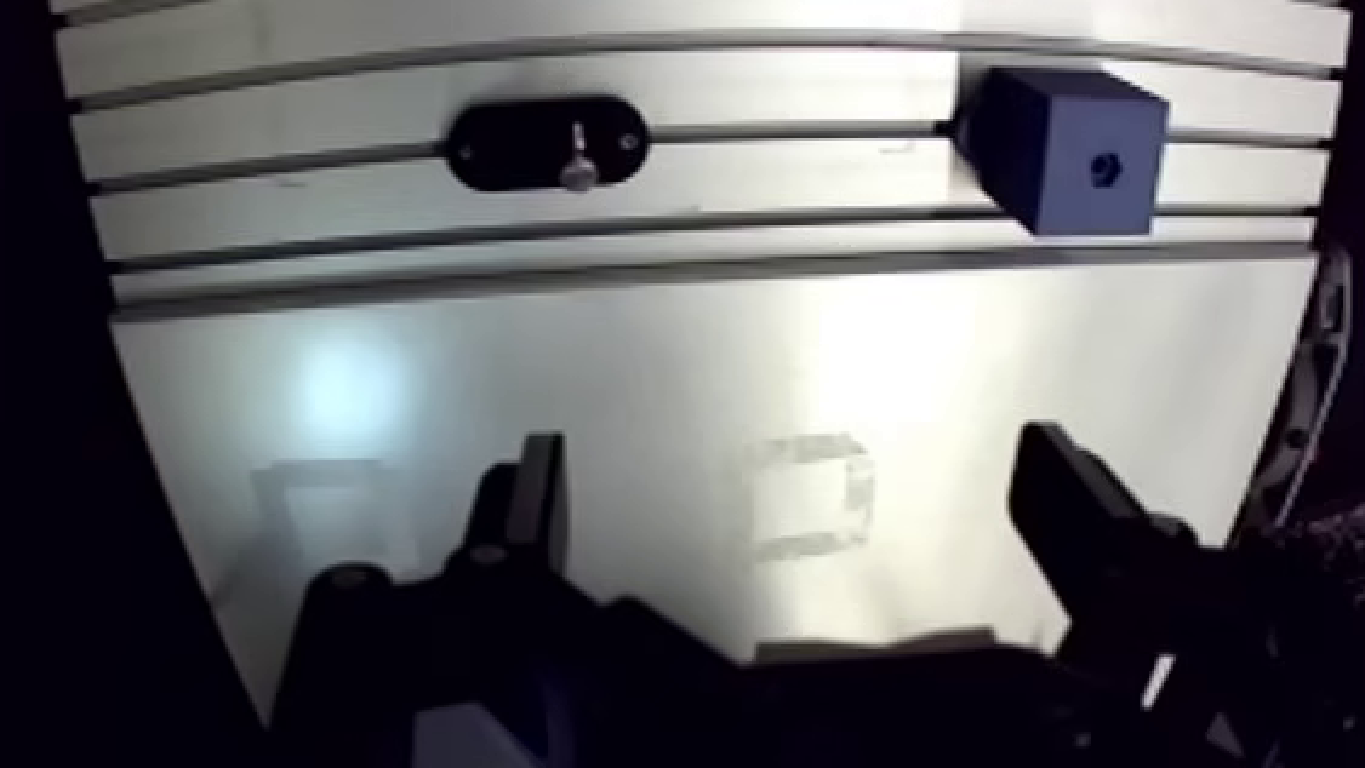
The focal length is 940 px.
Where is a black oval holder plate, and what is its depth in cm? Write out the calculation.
Position in the image: (507, 144)
Opposite edges: (444, 150), (647, 138)
Span in pixels = √((647 - 444)² + (150 - 138)²) = 203 px
True span ≈ 10.4 cm
Depth = focal length · true span / span in pixels = 940 · 10.4 / 203 = 48.2 cm
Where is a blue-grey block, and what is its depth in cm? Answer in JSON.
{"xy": [1063, 129], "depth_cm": 41.3}
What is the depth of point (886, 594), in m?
0.627
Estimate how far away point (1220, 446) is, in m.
0.594
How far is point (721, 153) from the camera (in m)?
0.484
